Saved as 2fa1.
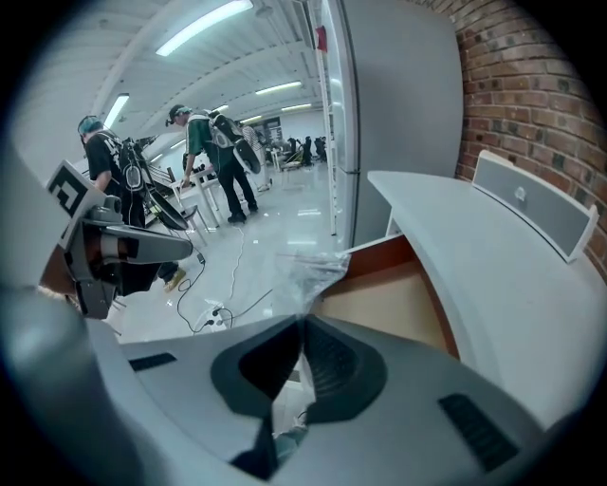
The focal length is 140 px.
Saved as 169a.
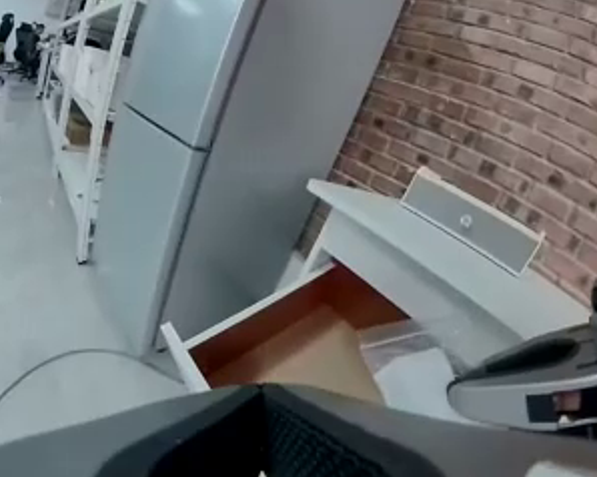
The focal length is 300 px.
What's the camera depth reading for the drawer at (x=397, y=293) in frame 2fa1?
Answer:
11.5 inches
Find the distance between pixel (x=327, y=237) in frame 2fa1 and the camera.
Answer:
53.0 inches
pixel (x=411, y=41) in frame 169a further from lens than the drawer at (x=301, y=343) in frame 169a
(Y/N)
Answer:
Y
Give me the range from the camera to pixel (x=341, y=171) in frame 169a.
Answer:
41.4 inches
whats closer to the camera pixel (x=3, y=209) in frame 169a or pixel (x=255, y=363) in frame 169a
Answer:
pixel (x=255, y=363) in frame 169a
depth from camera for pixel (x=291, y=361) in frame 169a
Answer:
17.8 inches
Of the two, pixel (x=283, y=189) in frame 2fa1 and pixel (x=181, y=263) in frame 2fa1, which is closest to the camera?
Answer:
pixel (x=181, y=263) in frame 2fa1
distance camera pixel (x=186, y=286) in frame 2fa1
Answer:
40.3 inches
